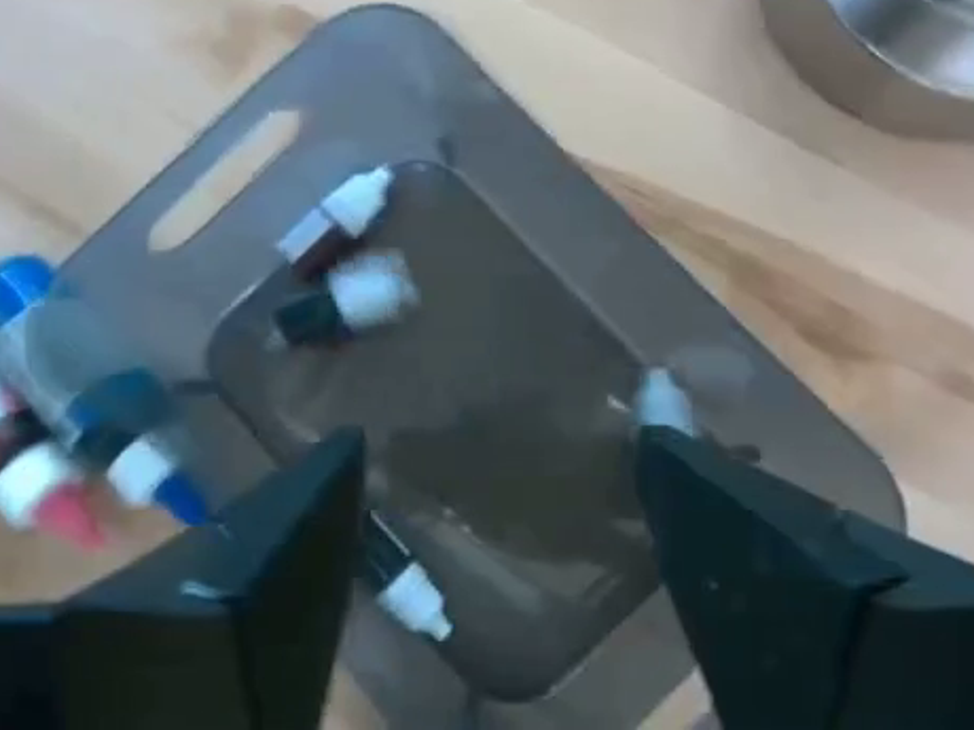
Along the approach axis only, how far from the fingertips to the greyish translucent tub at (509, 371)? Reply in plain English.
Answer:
The along-axis distance from the fingertips to the greyish translucent tub at (509, 371) works out to 0.13 meters.
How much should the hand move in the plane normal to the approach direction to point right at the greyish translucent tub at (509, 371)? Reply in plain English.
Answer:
The in-plane displacement from the gripper axis to the greyish translucent tub at (509, 371) amounts to 0.01 meters to the right and 0.04 meters down.
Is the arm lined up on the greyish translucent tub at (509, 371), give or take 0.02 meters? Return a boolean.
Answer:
False
